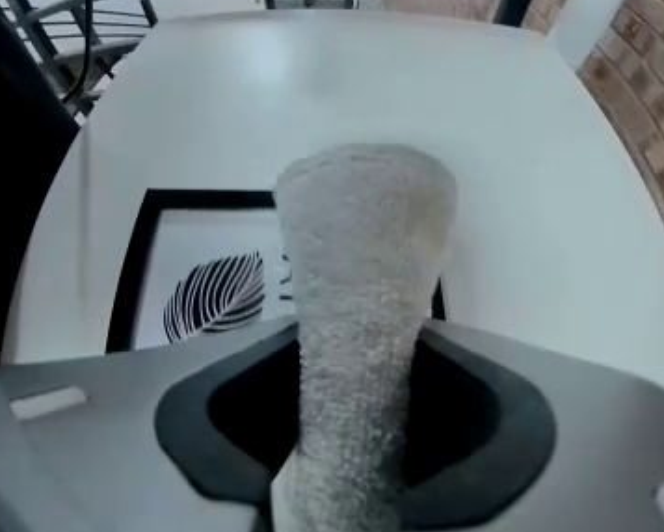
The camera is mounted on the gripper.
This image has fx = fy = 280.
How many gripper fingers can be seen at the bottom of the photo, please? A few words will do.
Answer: Two gripper fingers.
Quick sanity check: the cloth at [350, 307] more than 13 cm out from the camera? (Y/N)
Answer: N
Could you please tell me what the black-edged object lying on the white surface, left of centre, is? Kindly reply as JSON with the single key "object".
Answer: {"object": "framed picture"}
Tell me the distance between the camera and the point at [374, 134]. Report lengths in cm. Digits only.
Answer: 20.6
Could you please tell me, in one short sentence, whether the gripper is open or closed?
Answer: The gripper is closed around a grey cloth.
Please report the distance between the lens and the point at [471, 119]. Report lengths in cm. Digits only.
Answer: 21.0
